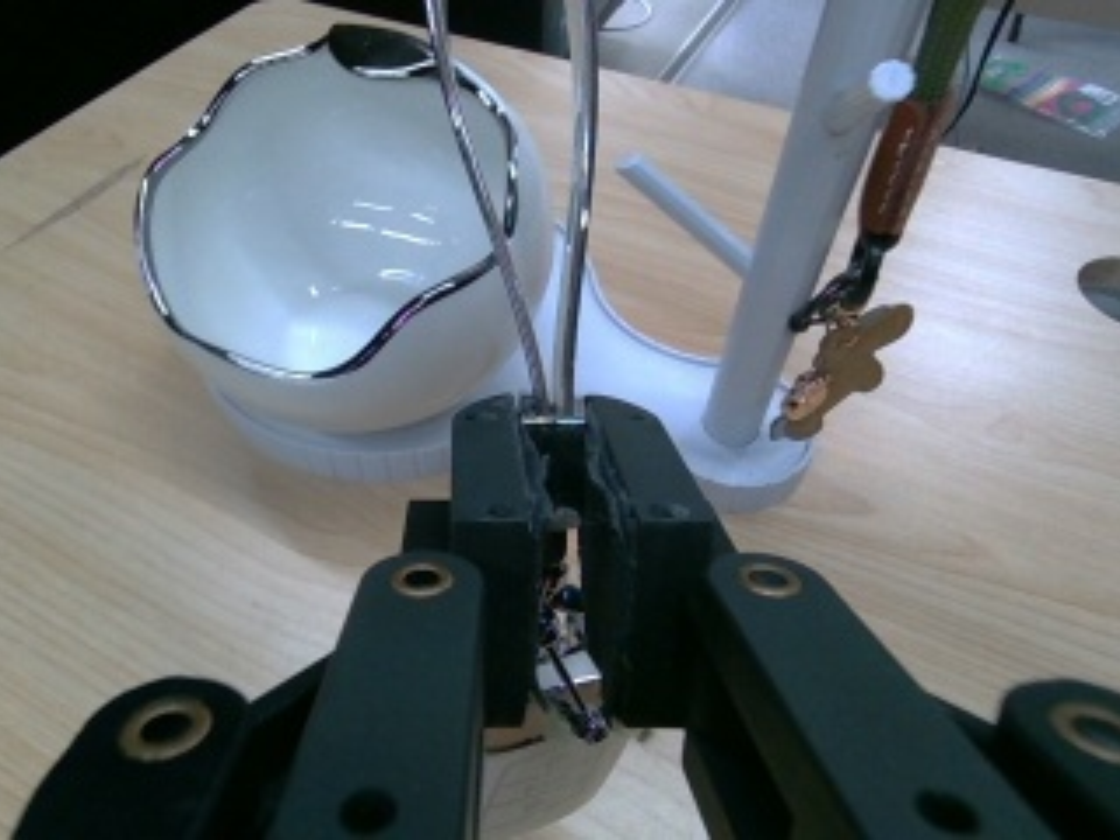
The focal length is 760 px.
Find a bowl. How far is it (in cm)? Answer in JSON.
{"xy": [323, 274], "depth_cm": 29.9}
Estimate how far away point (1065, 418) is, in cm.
28.0
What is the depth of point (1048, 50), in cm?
171.6
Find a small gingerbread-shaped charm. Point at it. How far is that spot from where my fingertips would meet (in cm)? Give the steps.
Where the fingertips would meet: at (548, 477), depth ≈ 11.2 cm
Small gingerbread-shaped charm: at (848, 372), depth ≈ 23.5 cm
Forward = object depth − fingertip depth = 23.5 − 11.2 = 12.3 cm
Right of the fingertips ≈ 10.3 cm
Down from the fingertips ≈ -2.3 cm
Distance = √(forward² + right² + down²) = √(12.3² + 10.3² + (-2.3)²) = 16.2 cm
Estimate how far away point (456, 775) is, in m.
0.052
